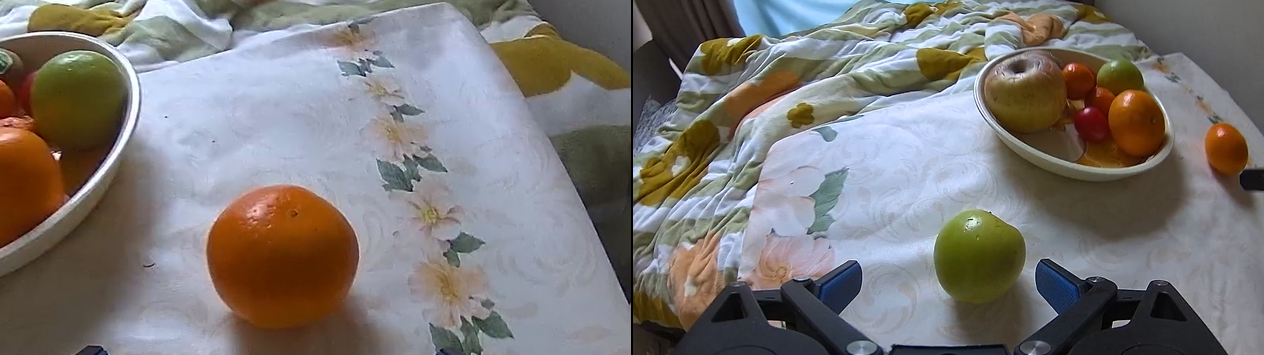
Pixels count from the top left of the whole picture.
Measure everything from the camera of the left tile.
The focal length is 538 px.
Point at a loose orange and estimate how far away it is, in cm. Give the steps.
Location: (281, 256)
Edge pixels: (208, 271), (357, 241)
Apparent span = √((357 − 208)² + (271 − 241)²) = 152 px
Real span ≈ 5.7 cm
Depth = focal length × real span ÷ apparent span = 538 × 5.7 ÷ 152 = 20.2 cm
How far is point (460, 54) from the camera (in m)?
0.32
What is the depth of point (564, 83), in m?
0.45
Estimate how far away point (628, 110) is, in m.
0.43
